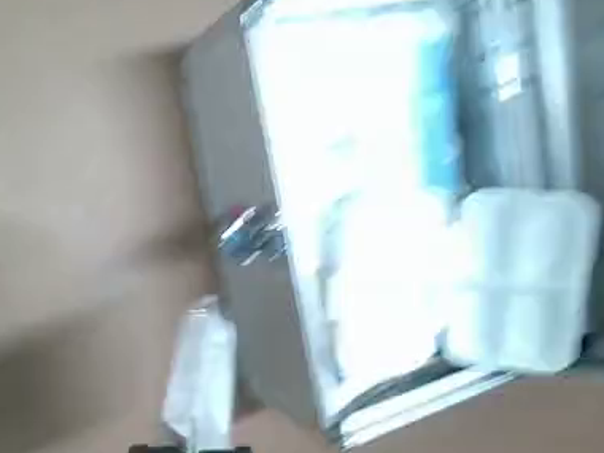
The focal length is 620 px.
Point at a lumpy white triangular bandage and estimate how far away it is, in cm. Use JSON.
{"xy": [518, 299], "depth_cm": 38.5}
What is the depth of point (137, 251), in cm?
40.3
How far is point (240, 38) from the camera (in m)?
0.33
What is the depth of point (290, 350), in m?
0.37
